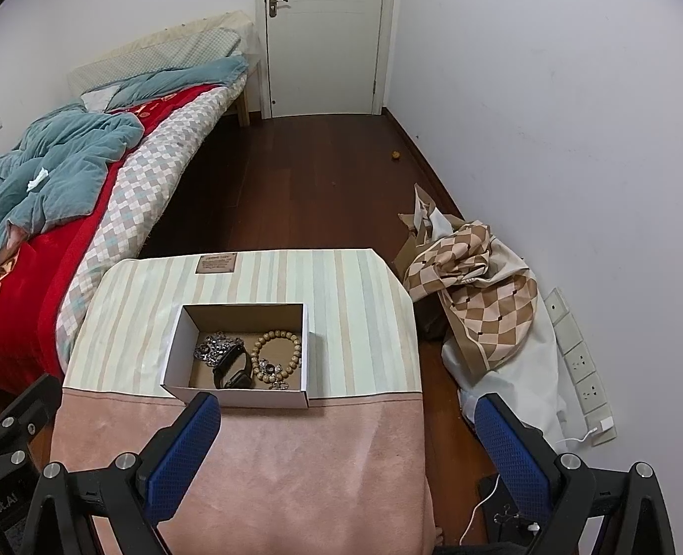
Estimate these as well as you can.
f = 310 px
Q1. Which sits in front relative to the camera, the point at [474, 179] or the point at [277, 363]?
Options: the point at [277, 363] | the point at [474, 179]
A1. the point at [277, 363]

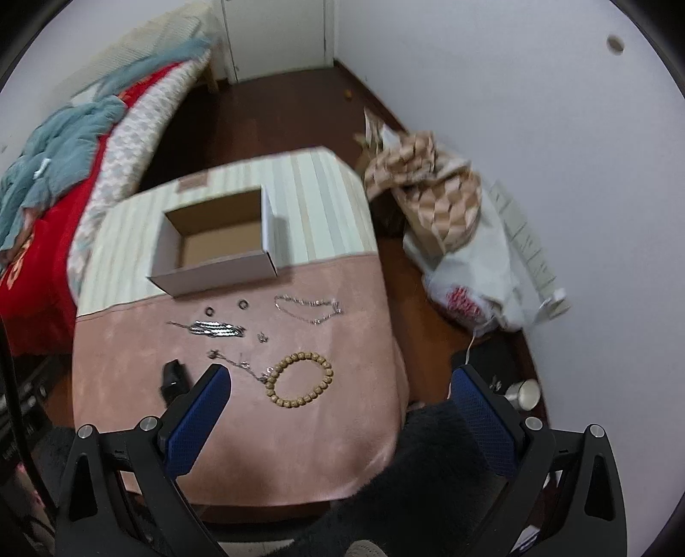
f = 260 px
Q2. Which sits in front relative to the camera, the point at [489, 348] or the point at [332, 145]?
Options: the point at [489, 348] | the point at [332, 145]
A2. the point at [489, 348]

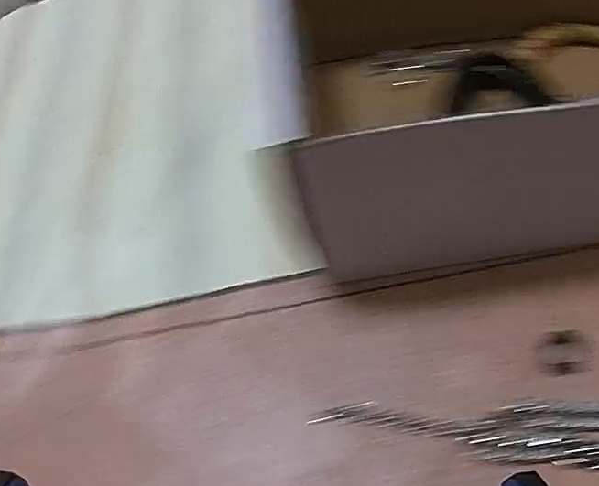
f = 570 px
Q3. Which sits in front relative to the camera, the point at [164, 178] or the point at [521, 450]?
Options: the point at [164, 178] | the point at [521, 450]
A3. the point at [521, 450]

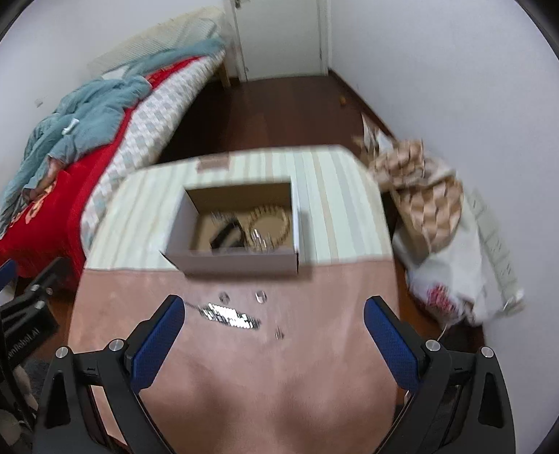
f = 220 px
Q4. Which sits in front relative to the camera, the point at [295, 240] or the point at [170, 313]?
Options: the point at [170, 313] | the point at [295, 240]
A4. the point at [170, 313]

